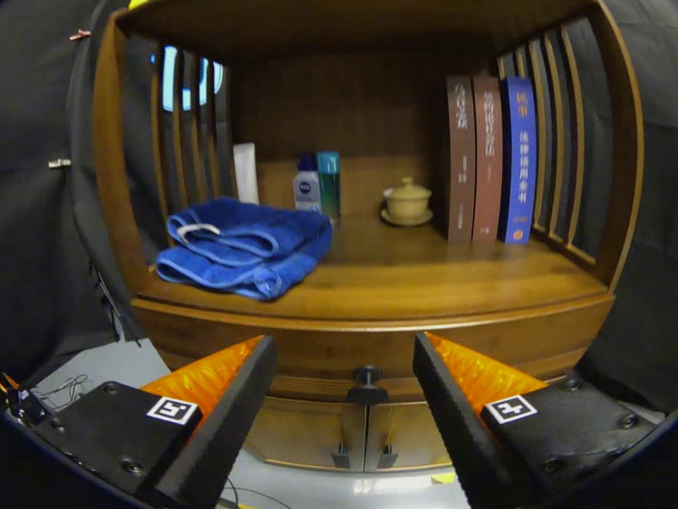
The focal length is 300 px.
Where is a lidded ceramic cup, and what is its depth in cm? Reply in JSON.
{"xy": [407, 200], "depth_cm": 46.1}
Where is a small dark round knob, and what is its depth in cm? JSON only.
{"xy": [366, 377], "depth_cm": 23.5}
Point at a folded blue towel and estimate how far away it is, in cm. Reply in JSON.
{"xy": [245, 245], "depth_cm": 30.2}
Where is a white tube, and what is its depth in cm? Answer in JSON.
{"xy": [246, 172], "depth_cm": 49.2}
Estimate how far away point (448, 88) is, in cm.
34.5
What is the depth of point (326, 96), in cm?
51.8
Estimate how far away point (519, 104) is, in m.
0.320
